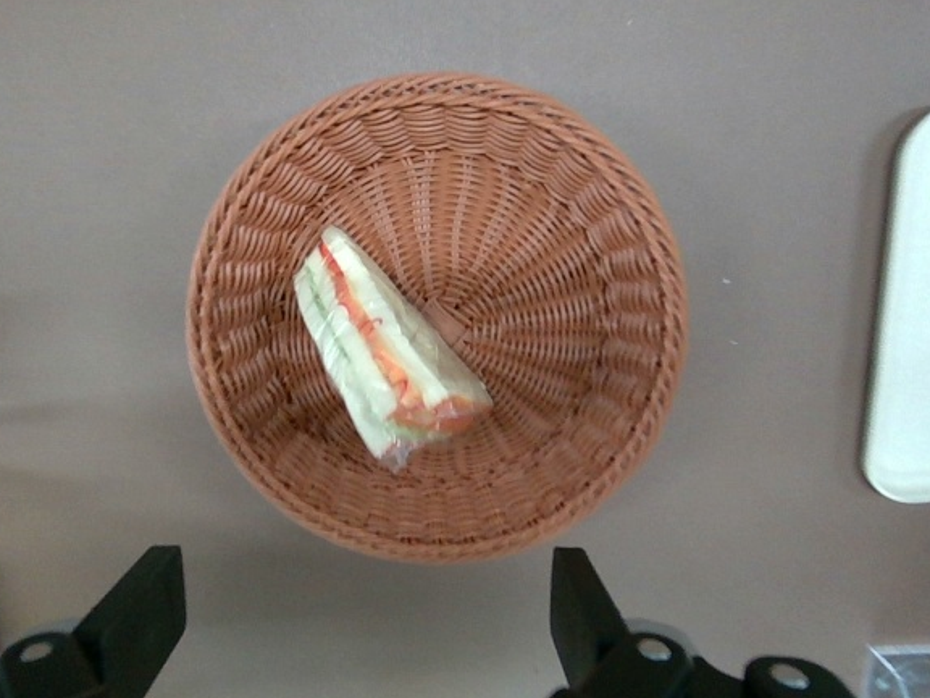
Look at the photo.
What left-right and up-down translation of the end effector aligns it with the basket at pixel (x=502, y=214), leaving depth alone? Reply in plain English.
To center the basket at pixel (x=502, y=214) on the tool axis, the gripper moves 65 mm right and 101 mm up.
What distance is the basket at pixel (x=502, y=214) from the camera at? Reply in plain English.
The basket at pixel (x=502, y=214) lies at roughly 384 mm from the camera.
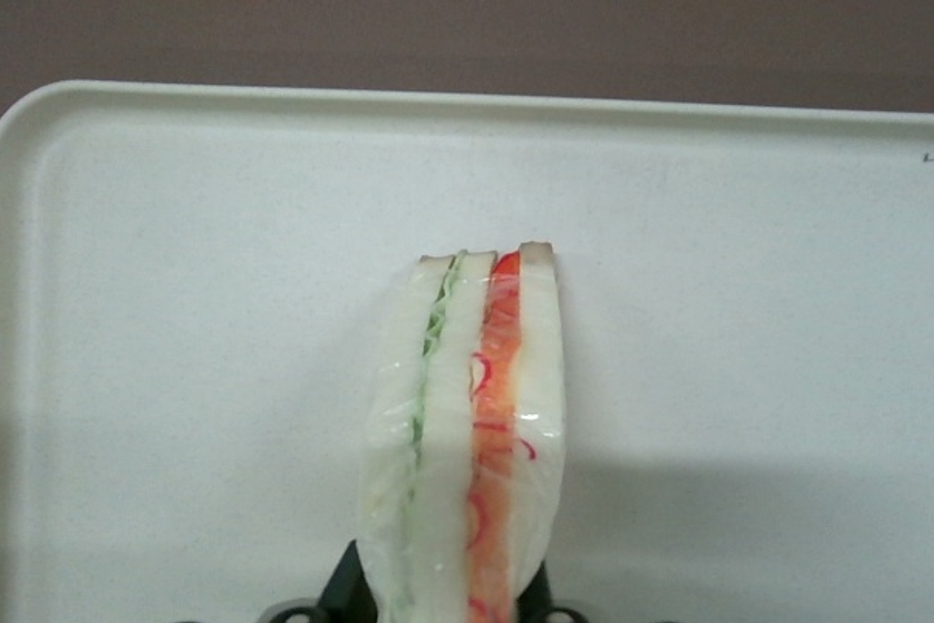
What left-right and up-down translation of the end effector aligns it with the tray at pixel (x=204, y=246), leaving depth alone? Reply in plain English.
To center the tray at pixel (x=204, y=246) on the tool axis, the gripper moves 88 mm left and 90 mm up.
What distance is the tray at pixel (x=204, y=246) from the camera at? Reply in plain English.
The tray at pixel (x=204, y=246) lies at roughly 209 mm from the camera.
